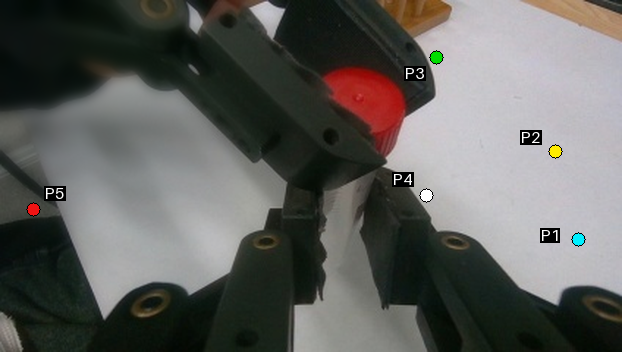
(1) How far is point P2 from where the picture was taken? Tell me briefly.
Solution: Roughly 24.8 cm.
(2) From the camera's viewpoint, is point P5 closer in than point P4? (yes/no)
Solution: No.
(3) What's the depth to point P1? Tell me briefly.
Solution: About 20.8 cm.
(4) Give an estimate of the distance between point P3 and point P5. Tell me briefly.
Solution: Approximately 120.3 cm.
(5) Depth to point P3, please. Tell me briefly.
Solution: About 31.5 cm.
